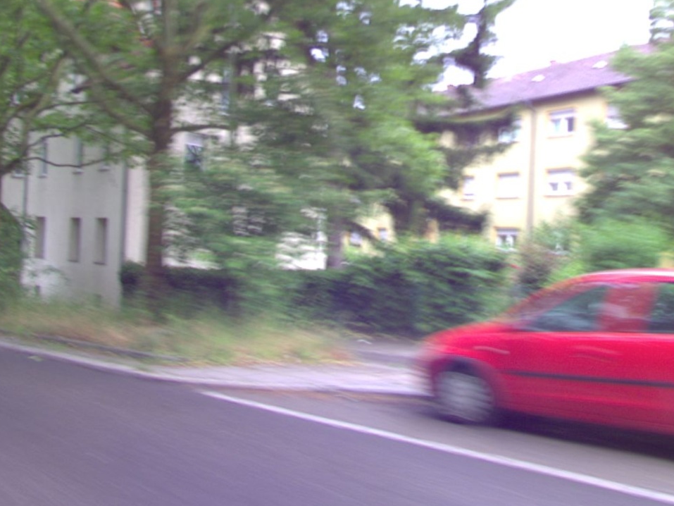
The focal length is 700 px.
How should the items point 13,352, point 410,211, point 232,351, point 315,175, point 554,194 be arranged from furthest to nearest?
point 554,194 → point 410,211 → point 13,352 → point 315,175 → point 232,351

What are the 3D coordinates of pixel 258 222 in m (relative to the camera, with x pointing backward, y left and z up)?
(-10.83, 1.15, 0.45)

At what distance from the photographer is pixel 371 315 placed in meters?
16.2

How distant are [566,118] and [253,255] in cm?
2665

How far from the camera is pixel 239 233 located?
11457 mm

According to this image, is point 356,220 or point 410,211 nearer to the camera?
point 356,220

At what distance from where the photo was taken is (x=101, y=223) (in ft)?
84.6

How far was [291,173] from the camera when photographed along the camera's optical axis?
10.9 metres

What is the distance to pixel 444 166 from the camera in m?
15.1

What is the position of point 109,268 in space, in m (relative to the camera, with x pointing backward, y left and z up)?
(-24.73, 7.61, -0.51)

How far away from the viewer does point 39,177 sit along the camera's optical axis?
29.6 meters

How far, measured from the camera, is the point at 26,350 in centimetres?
1144

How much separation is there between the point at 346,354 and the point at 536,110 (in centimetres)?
2630

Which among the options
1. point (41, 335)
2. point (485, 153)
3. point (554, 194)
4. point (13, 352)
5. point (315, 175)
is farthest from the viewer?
point (554, 194)

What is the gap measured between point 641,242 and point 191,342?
8020mm

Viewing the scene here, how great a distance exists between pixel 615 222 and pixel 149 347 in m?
8.55

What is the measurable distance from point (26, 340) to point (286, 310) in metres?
4.45

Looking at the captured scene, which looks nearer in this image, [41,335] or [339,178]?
[339,178]

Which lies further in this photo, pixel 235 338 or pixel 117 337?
pixel 117 337

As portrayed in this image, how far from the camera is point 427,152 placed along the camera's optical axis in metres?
15.0

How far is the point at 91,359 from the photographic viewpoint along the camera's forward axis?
10.2 meters

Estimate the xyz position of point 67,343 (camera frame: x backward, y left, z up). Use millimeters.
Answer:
(-11467, 4135, -1368)

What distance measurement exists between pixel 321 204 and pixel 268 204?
2.76ft
